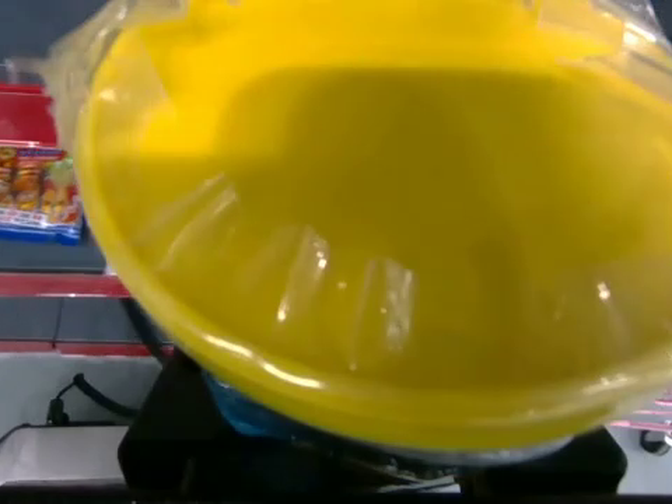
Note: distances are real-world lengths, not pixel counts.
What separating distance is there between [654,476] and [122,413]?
128.6 cm

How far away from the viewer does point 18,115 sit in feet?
0.857

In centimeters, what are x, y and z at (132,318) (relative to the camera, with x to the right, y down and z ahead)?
(-46.3, 15.1, 100.6)

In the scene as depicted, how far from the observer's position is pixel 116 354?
3.227 ft

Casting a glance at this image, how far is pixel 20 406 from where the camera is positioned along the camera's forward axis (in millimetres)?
989

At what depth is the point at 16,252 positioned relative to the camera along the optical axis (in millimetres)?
615

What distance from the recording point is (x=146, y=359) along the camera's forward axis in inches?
41.20

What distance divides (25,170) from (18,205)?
0.054m

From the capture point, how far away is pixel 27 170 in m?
0.624

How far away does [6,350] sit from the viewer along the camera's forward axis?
949 mm

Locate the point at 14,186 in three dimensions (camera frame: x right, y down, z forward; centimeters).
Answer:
(-45.5, -9.2, 61.5)

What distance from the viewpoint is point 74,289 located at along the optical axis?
0.648m

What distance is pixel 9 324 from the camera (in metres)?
0.951

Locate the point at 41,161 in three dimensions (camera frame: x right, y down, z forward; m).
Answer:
(-0.427, -0.131, 0.632)
